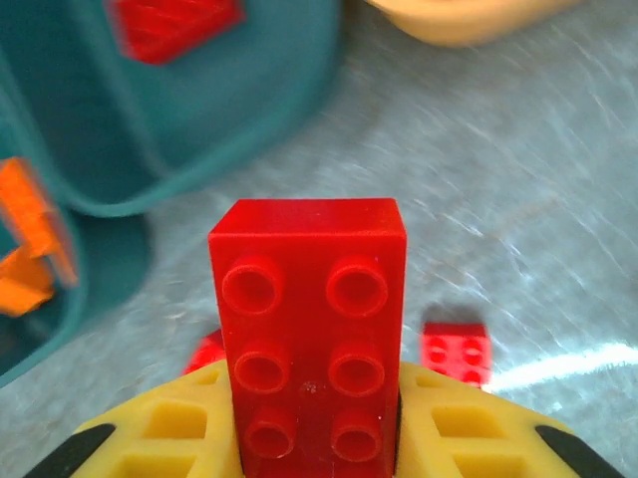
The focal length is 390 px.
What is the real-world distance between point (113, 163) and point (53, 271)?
0.12 metres

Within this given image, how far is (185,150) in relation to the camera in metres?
0.24

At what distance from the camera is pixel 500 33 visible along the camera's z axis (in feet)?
0.59

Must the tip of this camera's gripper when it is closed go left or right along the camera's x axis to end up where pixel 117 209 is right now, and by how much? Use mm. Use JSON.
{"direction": "left", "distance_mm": 96}

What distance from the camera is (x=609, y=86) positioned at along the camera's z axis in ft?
0.55

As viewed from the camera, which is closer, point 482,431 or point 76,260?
point 482,431

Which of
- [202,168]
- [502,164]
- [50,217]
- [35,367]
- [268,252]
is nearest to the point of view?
[268,252]

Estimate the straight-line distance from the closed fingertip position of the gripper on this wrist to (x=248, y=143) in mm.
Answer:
98

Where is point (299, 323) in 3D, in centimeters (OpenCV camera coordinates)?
(-0.4, 1.4, 6.4)

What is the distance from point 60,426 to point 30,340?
3.09 inches

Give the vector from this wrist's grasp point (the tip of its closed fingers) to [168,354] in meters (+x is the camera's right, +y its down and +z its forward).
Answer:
(-0.105, 0.045, 0.170)

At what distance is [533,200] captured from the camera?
18.3 centimetres

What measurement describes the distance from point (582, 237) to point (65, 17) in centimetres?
31.4

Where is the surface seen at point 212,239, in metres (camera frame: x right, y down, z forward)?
(-0.018, 0.001, 0.063)

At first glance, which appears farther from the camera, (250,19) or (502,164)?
(250,19)

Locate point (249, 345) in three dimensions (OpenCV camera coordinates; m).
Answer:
(-0.012, 0.018, 0.065)

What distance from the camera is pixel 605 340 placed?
181 mm

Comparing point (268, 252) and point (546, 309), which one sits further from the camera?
point (546, 309)

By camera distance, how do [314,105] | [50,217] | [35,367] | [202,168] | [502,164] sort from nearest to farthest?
[202,168], [502,164], [314,105], [50,217], [35,367]

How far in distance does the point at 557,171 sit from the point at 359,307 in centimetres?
16.1

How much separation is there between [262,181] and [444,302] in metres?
0.12

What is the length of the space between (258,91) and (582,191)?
6.73 inches

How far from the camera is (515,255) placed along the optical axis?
18.9 centimetres

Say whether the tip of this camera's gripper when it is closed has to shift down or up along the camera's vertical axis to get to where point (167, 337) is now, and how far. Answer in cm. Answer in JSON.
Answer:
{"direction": "down", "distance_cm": 3.3}

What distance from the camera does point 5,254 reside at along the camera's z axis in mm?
296

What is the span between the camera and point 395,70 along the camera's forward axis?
0.641 feet

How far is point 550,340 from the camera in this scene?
0.19m
